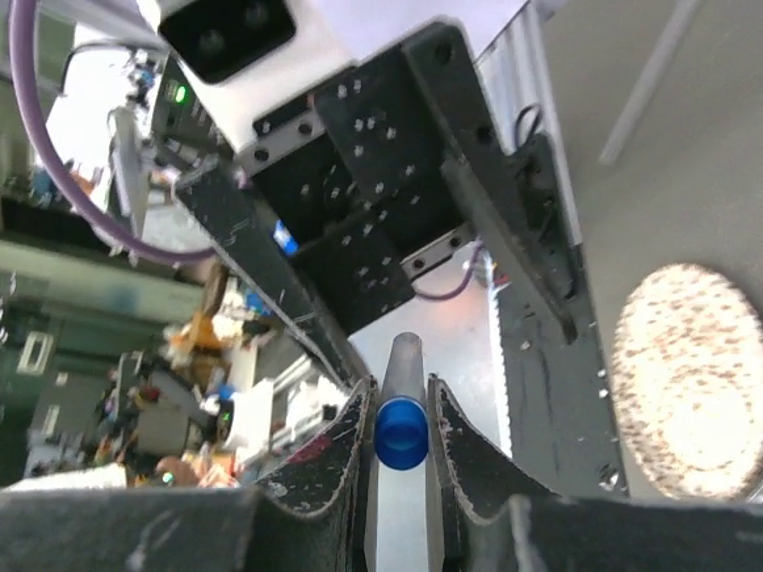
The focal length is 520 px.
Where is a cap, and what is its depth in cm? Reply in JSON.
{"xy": [403, 413], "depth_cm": 11.1}
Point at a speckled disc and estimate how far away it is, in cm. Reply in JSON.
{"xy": [692, 377], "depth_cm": 35.8}
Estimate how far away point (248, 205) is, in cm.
18.7
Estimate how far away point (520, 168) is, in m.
0.556
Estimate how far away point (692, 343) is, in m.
0.362
